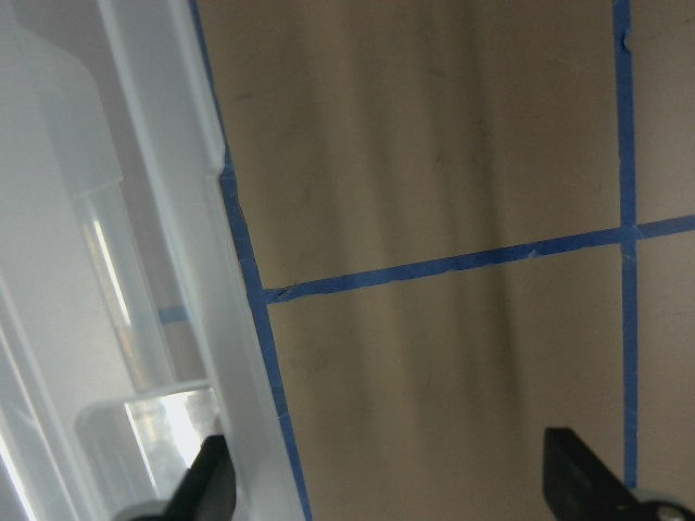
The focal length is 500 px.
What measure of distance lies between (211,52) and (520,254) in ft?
0.716

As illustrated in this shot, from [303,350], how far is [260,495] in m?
0.125

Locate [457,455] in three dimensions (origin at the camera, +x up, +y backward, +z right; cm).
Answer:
(-13.9, -35.1, 7.3)

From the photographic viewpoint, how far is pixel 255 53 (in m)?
0.278

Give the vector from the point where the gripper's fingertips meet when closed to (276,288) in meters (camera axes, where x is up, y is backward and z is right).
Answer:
(0.041, -0.153, -0.059)

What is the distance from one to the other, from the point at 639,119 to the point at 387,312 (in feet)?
0.625

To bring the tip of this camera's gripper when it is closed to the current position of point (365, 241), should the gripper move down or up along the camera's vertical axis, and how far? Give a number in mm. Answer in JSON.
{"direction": "up", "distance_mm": 70}

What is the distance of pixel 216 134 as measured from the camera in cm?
28.7

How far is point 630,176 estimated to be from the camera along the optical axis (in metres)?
0.307

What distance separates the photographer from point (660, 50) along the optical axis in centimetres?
28.8

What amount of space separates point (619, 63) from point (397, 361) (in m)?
0.224

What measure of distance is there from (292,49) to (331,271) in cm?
13.1

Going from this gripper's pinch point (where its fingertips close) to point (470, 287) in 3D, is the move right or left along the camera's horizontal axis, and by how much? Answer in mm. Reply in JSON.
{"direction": "right", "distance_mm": 64}

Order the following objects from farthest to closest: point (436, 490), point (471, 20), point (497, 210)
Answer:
point (436, 490) → point (497, 210) → point (471, 20)

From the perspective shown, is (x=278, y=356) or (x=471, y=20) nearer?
(x=471, y=20)

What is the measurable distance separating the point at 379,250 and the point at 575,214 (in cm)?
12.3

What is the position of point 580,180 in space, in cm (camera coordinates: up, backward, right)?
(4.7, -30.6, 13.8)

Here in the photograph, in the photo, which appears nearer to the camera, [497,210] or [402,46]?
[402,46]

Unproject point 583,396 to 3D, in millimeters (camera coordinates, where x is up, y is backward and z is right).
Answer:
(-96, -345, 158)

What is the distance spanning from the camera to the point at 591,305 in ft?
1.074

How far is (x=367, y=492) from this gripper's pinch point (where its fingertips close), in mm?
222

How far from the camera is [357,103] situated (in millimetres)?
288

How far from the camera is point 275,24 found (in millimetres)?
274

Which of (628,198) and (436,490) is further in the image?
(436,490)

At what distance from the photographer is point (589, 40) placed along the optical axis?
0.285 metres

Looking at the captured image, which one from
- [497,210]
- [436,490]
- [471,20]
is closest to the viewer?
[471,20]

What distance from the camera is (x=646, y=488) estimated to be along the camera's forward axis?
36.8 cm
